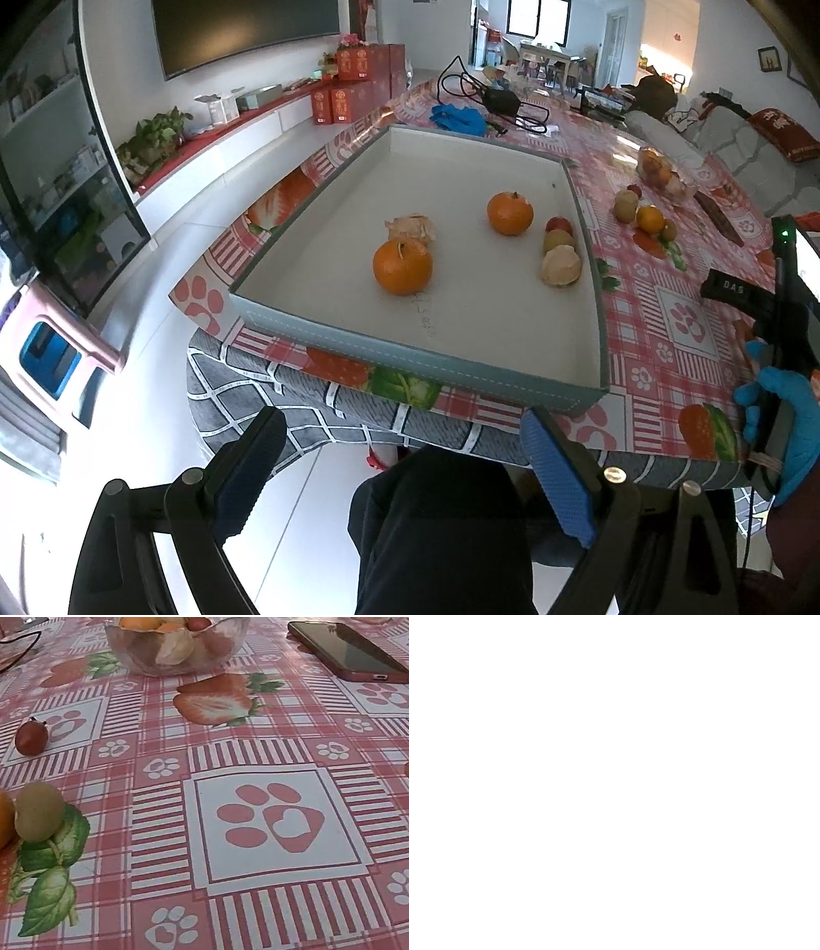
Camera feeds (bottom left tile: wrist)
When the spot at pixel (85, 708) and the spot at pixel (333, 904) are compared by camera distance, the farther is the spot at pixel (85, 708).
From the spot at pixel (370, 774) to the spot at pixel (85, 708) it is 8.1 inches.
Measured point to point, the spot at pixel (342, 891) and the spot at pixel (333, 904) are 0.3 inches apart.
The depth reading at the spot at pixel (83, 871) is 5.6 inches.
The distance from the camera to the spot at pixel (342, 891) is 4.9 inches.
